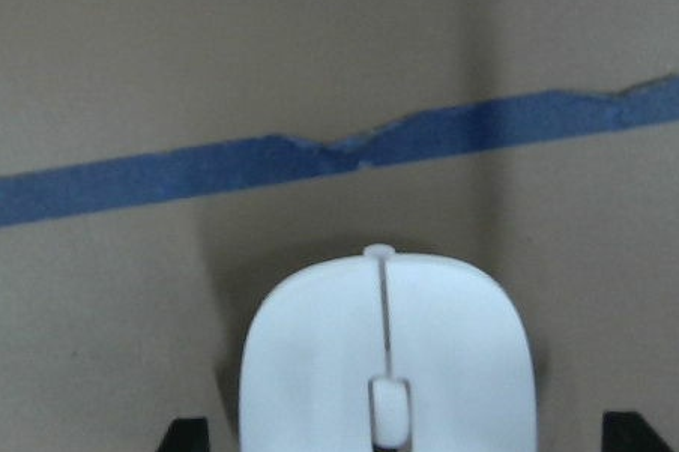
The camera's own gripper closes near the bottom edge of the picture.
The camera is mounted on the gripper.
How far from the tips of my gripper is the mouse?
about 36 mm
